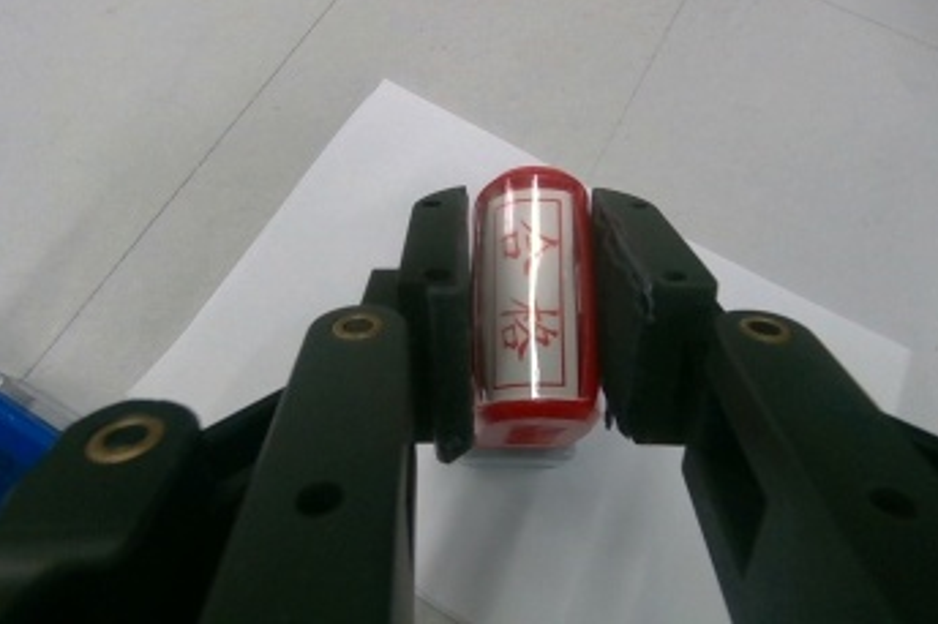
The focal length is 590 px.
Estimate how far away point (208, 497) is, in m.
0.066
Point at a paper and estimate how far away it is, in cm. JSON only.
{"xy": [565, 543], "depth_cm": 12.5}
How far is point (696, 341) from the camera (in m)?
0.084
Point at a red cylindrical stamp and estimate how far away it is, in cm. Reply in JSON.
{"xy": [533, 243], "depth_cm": 10.5}
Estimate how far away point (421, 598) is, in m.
0.120
